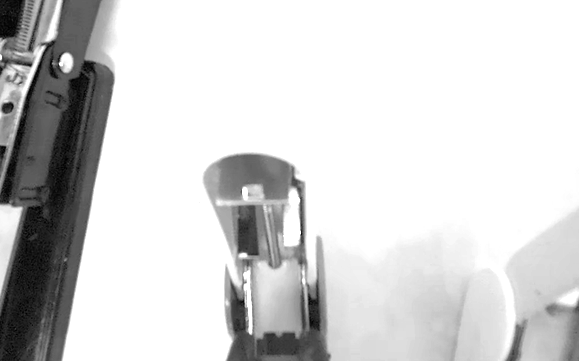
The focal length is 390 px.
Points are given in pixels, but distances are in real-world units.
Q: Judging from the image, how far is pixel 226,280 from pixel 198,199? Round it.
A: approx 3 cm
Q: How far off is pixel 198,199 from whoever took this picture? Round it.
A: 13 cm or so.
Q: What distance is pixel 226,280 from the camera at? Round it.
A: Around 11 cm.
